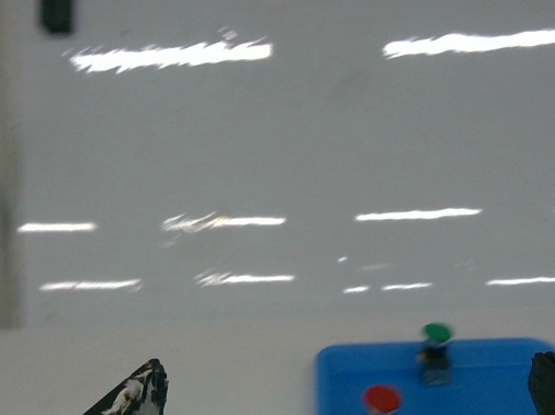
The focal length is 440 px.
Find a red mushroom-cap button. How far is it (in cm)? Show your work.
Pixel: (383, 399)
Endpoints: (363, 399), (400, 399)
Size in pixels = 400 - 363 = 37 px
True size ≈ 3.6 cm
Distance from the camera = focal length · true size / size in pixels = 440 · 3.6 / 37 = 42.8 cm
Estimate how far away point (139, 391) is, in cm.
8.3
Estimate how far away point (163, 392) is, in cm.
9.7
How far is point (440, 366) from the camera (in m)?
0.552
